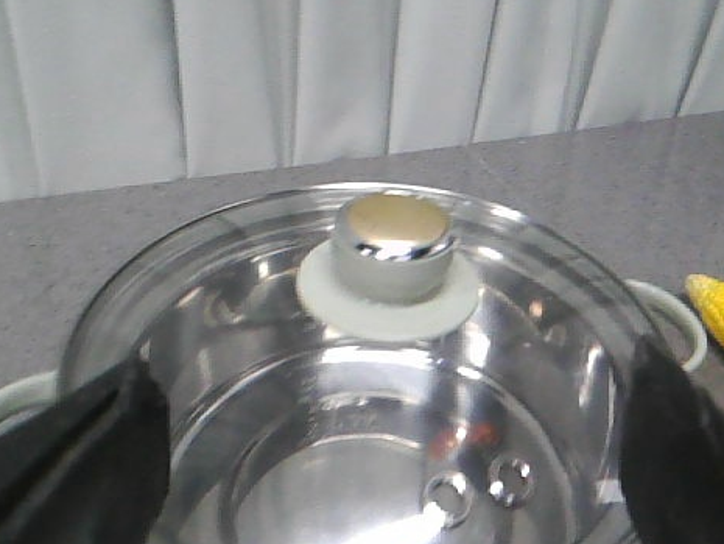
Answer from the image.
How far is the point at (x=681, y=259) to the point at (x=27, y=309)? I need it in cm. Around 49.1cm, point to point.
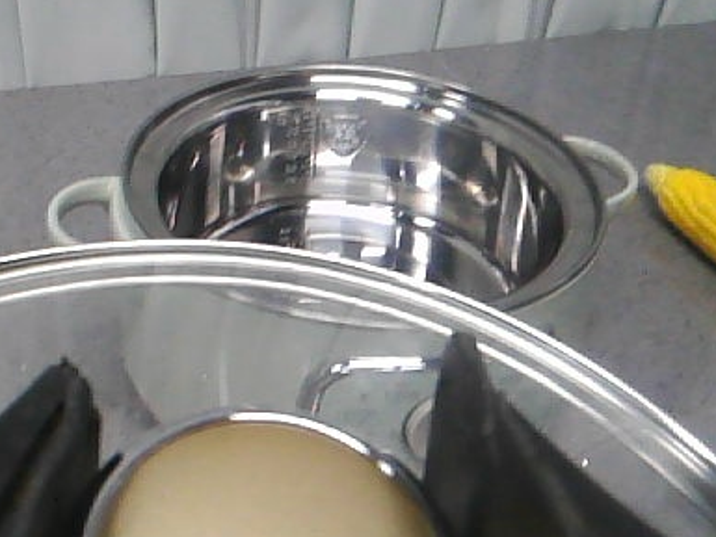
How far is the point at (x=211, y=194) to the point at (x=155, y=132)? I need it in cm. Around 5.4cm, point to point.
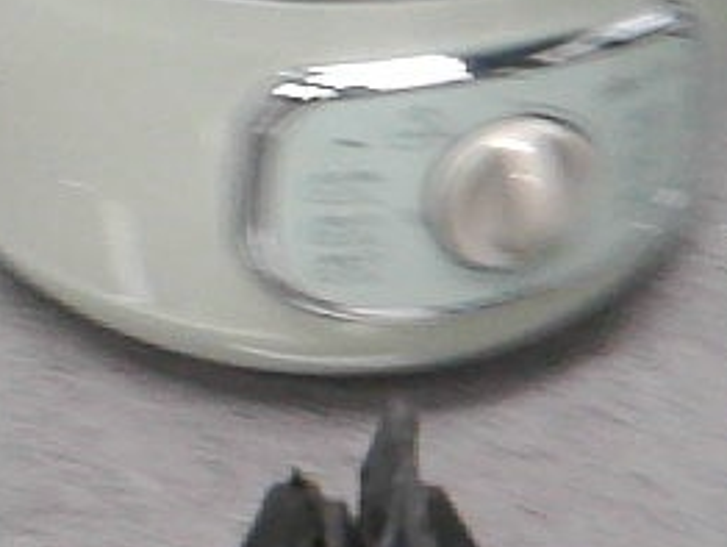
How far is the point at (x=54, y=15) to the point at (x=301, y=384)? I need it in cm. Around 12.9cm, point to point.
